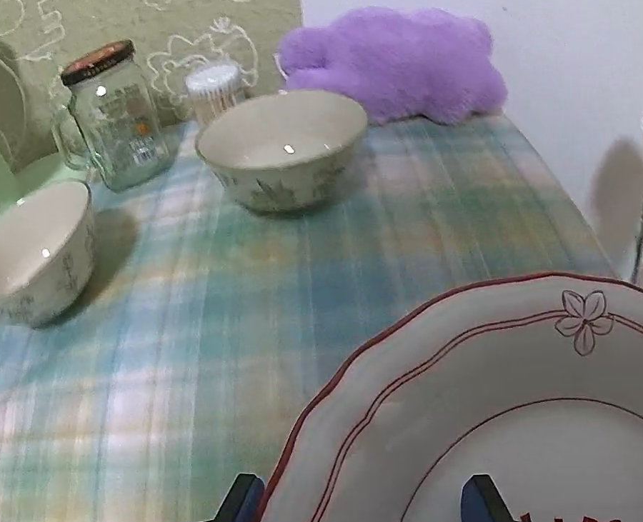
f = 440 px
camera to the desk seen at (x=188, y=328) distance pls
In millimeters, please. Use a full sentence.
The desk seen at (x=188, y=328) has a depth from the camera of 275 mm.

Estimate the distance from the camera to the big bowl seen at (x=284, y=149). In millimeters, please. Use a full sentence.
Looking through the camera, the big bowl seen at (x=284, y=149) is about 353 mm away.

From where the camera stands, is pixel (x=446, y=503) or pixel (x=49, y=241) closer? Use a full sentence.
In the comparison between pixel (x=446, y=503) and pixel (x=49, y=241), the closer to the camera is pixel (x=446, y=503).

